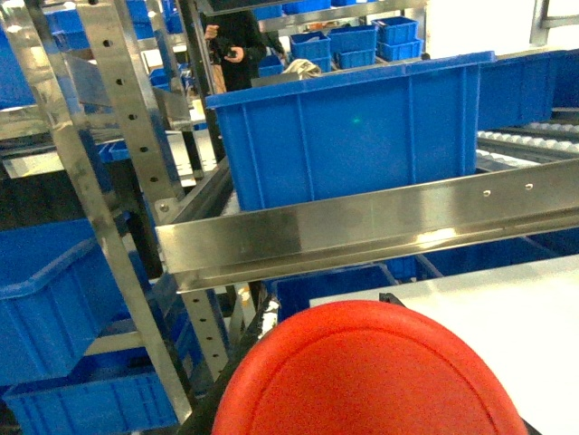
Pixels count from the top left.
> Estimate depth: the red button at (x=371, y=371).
About 7.6 cm from the camera.
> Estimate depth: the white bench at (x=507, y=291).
About 53.7 cm from the camera.
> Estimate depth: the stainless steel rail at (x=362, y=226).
About 47.5 cm from the camera.
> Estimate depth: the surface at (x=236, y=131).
About 44.1 cm from the camera.
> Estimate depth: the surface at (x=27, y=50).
About 43.0 cm from the camera.
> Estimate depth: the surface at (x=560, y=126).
About 85.7 cm from the camera.
